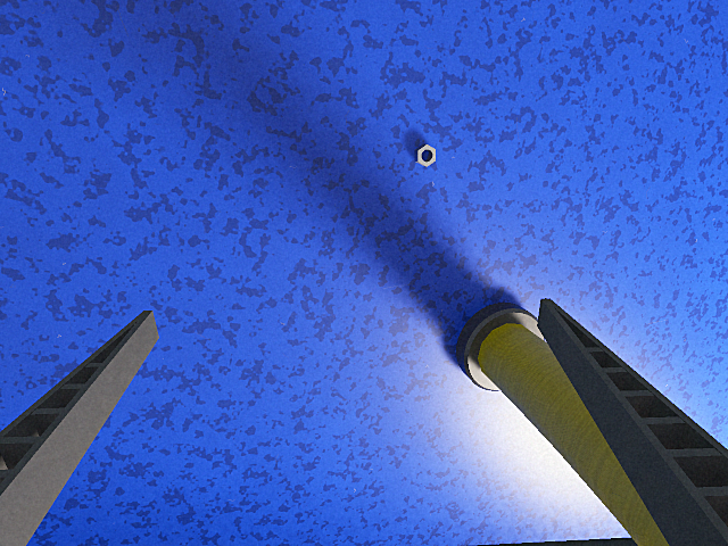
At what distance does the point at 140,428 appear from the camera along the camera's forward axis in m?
0.425

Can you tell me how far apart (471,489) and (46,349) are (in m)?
0.447

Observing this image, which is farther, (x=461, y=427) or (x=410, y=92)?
(x=461, y=427)

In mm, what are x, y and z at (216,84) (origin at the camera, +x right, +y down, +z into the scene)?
(-108, -138, 361)

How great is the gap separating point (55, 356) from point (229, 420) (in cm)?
15.1

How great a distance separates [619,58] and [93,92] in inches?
17.18

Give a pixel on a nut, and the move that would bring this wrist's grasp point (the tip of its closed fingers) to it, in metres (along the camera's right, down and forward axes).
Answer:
(421, 150), offset (0.052, -0.114, 0.285)

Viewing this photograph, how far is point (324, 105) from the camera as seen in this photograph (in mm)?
386

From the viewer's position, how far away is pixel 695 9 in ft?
1.476

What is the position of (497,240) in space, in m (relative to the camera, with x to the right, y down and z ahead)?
(0.127, -0.031, 0.466)

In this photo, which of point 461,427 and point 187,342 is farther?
point 461,427

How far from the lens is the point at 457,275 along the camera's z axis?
46.5 centimetres

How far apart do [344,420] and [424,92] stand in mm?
310

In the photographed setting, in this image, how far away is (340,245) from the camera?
1.392 ft

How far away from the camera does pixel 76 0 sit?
32.4cm

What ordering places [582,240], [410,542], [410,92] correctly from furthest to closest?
[410,542] > [582,240] > [410,92]

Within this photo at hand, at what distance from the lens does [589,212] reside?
19.08 inches

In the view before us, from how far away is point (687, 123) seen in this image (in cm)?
48.5
